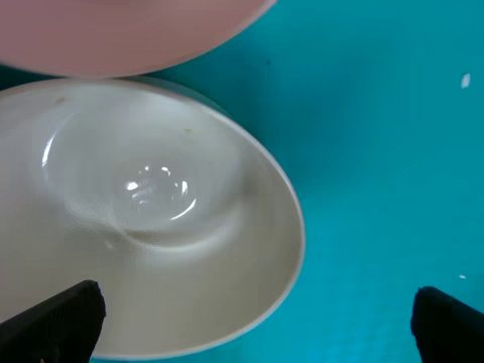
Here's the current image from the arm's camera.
Operator: Is the tool tip left of the pink plate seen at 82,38?
Robot: No.
Operator: Quick one: fingertip distance to the white bowl seen at 107,186 (inches)?
Robot: 3in.
Operator: please estimate depth for the pink plate
In inches, please.
Robot: 3in.
